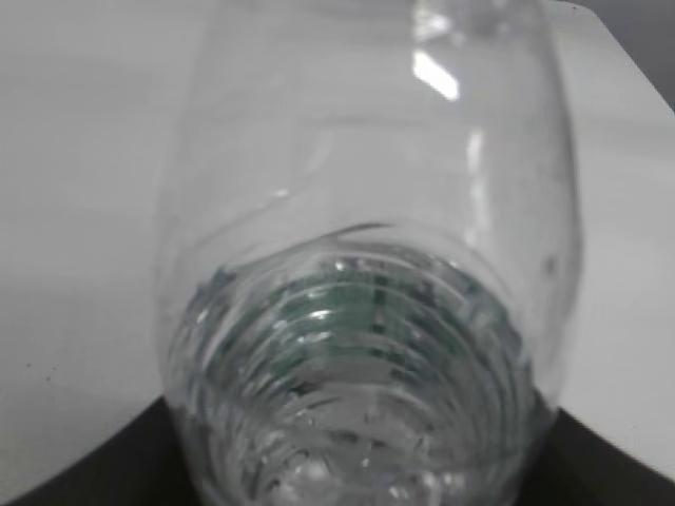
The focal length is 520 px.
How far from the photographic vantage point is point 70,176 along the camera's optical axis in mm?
219

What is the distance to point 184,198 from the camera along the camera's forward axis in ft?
0.768

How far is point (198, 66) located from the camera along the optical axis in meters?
0.301

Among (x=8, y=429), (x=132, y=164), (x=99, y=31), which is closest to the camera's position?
(x=8, y=429)

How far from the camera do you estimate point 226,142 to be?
26.5cm

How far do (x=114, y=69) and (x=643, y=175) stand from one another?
27.8 centimetres

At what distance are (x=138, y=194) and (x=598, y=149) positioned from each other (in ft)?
0.730

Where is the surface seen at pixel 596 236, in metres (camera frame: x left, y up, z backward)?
(-0.108, 0.000, -0.219)

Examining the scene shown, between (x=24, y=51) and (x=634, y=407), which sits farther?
(x=24, y=51)

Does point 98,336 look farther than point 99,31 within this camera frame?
No

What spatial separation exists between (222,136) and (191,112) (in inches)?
0.91

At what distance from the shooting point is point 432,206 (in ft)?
0.805

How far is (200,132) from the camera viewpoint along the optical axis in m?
0.266

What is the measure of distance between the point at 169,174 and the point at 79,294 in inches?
3.00

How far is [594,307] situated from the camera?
19.1cm

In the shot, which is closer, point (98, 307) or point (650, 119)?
point (98, 307)

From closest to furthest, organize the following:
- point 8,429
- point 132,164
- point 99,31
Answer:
1. point 8,429
2. point 132,164
3. point 99,31

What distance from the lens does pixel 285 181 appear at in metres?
0.249

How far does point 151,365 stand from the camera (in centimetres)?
16.0

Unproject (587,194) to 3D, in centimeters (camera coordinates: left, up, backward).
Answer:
(-11.4, 1.9, -23.9)

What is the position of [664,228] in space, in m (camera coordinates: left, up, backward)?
(-0.141, 0.003, -0.225)

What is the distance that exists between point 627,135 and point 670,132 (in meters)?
0.027

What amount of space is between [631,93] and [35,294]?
325 millimetres
